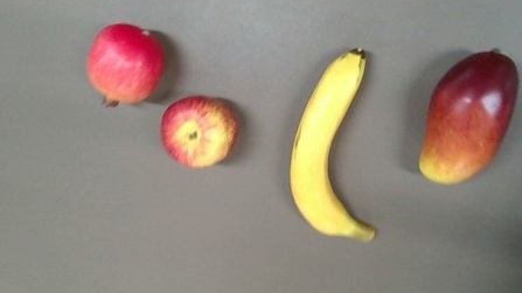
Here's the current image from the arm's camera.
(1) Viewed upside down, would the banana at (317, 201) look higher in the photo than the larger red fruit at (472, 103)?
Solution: yes
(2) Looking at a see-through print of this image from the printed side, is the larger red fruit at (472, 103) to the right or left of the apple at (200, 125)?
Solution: right
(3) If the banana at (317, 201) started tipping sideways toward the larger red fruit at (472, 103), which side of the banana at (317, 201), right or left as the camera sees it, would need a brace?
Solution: right
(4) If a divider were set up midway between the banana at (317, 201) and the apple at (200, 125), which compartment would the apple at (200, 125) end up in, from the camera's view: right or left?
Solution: left
